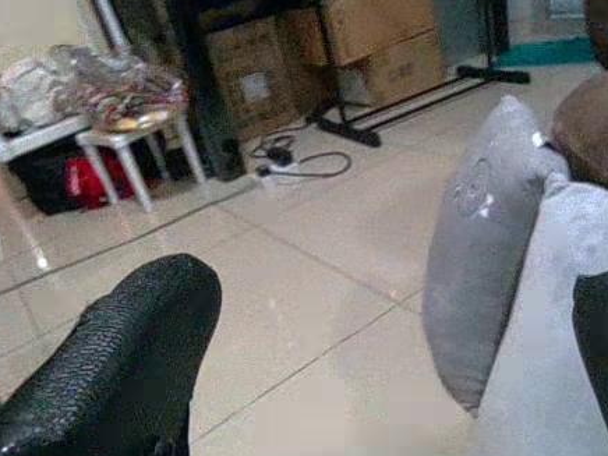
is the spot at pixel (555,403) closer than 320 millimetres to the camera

No.

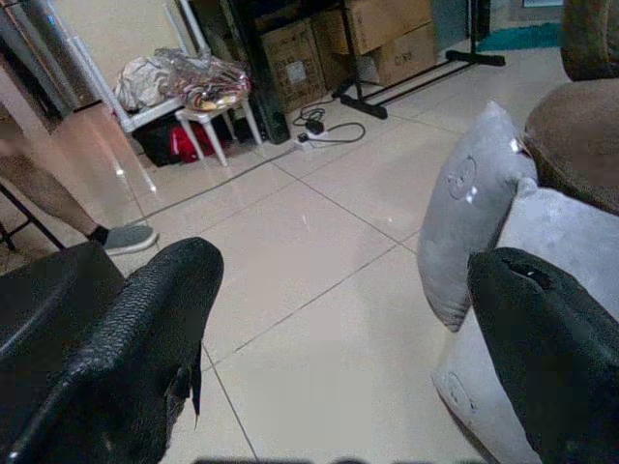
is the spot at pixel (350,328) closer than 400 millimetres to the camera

No.

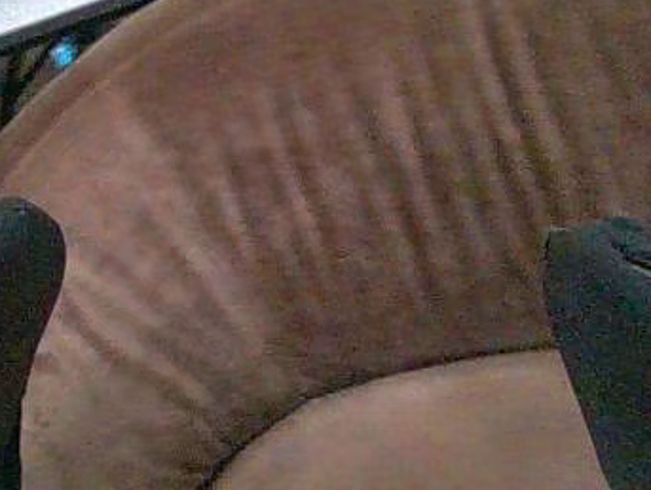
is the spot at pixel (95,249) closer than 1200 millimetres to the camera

Yes.

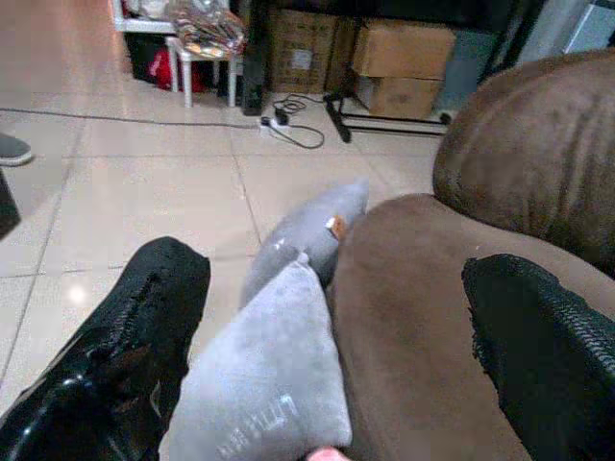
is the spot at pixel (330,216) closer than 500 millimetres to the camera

No.

